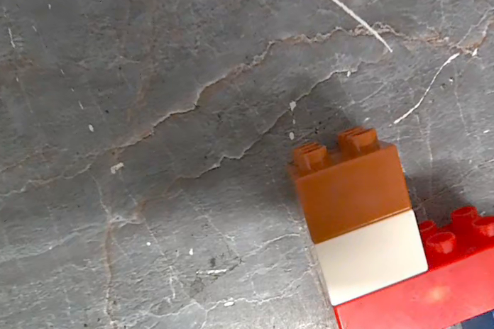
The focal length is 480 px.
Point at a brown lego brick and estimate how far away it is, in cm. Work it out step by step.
Location: (348, 181)
Opposite edges: (298, 198), (400, 163)
Apparent size = √((400 − 298)² + (198 − 163)²) = 108 px
Real size ≈ 3.1 cm
Depth = focal length × real size ÷ apparent size = 480 × 3.1 ÷ 108 = 13.8 cm
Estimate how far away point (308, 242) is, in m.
0.171
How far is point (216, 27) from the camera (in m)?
0.157
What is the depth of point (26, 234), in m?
0.158
